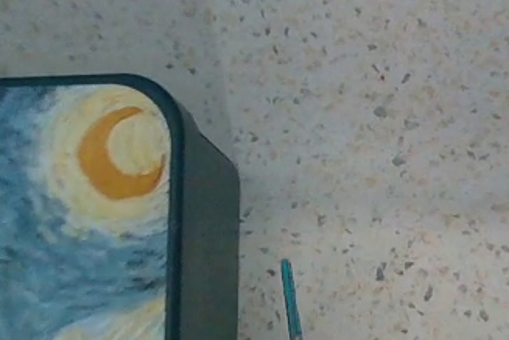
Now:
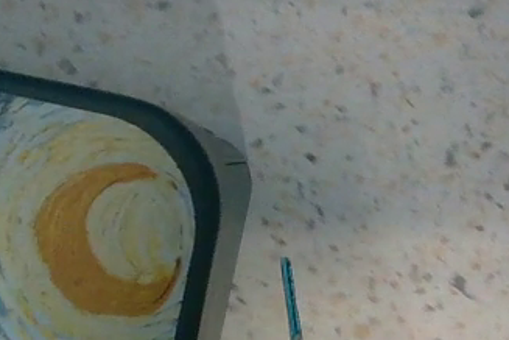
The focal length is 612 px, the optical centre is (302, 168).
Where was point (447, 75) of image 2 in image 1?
[377, 209]
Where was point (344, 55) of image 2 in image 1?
[298, 194]
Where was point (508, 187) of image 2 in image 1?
[427, 298]
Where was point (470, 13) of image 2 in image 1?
[394, 162]
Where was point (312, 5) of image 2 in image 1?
[274, 157]
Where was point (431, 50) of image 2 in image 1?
[364, 190]
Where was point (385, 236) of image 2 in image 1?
[328, 336]
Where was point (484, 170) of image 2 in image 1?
[407, 284]
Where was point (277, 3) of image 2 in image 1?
[249, 156]
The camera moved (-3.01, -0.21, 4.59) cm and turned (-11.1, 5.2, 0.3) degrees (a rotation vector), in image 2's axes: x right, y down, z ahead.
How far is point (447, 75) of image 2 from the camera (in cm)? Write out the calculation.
Match in image 1: (377, 209)
Lens distortion: small
Without the rotation = (377, 209) rotated by (11.1, -5.2, -0.3) degrees = (321, 90)
Parallax in x = 321 - 447 = -126 px
Pixels from centre = 321 - 302 = 19 px
Depth = (focal length × move right - pixels from centre × move ahead) / parallax = (612 × (-3.01) - 19 × 4.59) / (-126) = (-1842.12 - 87.21) / (-126) = -1929.33 / (-126) = 15.3 cm
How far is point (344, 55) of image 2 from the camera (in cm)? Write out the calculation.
Match in image 1: (298, 194)
Lens distortion: small
Without the rotation = (298, 194) rotated by (11.1, -5.2, -0.3) degrees = (242, 75)
Parallax in x = 242 - 344 = -102 px
Pixels from centre = 242 - 302 = -60 px
Depth = (focal length × move right - pixels from centre × move ahead) / parallax = (612 × (-3.01) - (-60) × 4.59) / (-102) = (-1842.12 - (-275.4)) / (-102) = -1566.72 / (-102) = 15.4 cm
